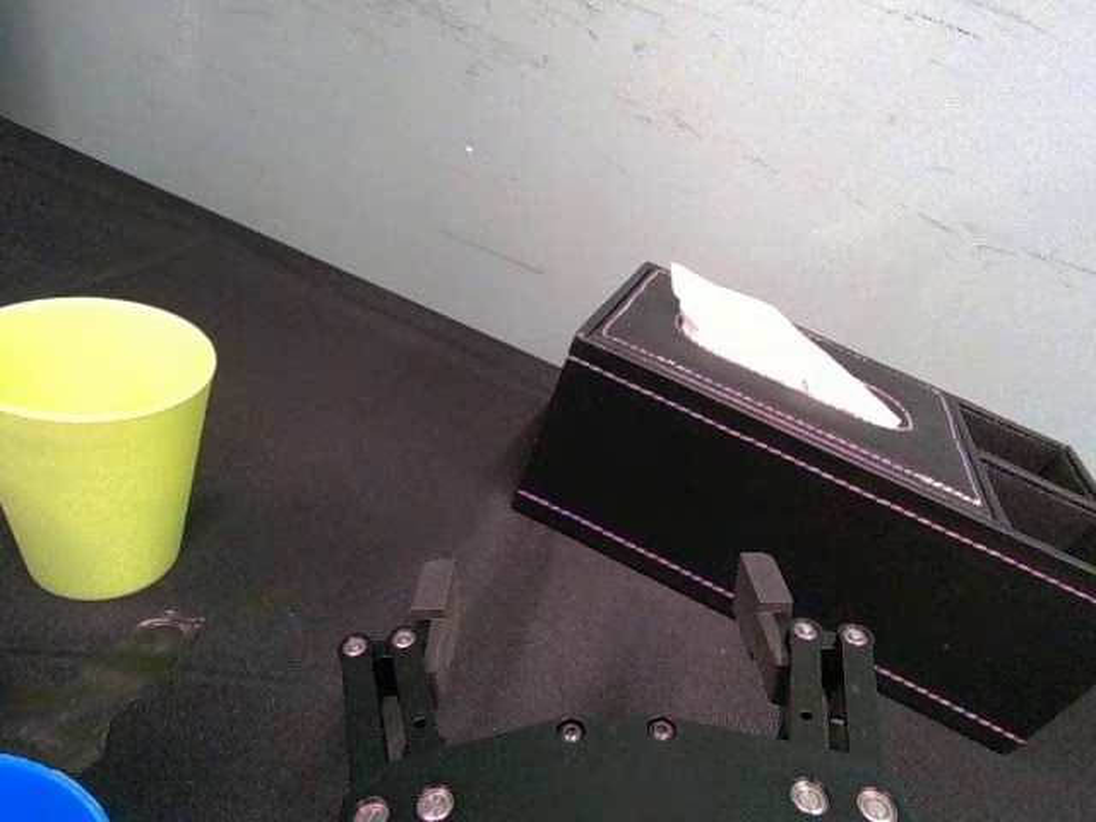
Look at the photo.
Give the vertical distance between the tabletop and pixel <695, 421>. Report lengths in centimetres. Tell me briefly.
Its height is 8.3 centimetres.
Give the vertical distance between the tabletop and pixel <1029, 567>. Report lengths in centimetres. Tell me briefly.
It's 8.7 centimetres up.
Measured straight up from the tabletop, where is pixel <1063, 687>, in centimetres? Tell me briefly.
Its height is 4.6 centimetres.
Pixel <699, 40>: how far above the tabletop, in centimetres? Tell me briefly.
Its height is 19.8 centimetres.
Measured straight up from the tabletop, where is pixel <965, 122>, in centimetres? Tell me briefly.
Its height is 21.1 centimetres.
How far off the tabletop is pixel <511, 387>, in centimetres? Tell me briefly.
Its height is 0.0 centimetres.
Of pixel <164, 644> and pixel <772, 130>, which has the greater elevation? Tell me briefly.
It's pixel <772, 130>.
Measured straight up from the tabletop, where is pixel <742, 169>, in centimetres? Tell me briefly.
It's 11.9 centimetres up.
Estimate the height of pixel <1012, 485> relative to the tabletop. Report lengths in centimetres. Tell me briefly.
Its height is 9.0 centimetres.
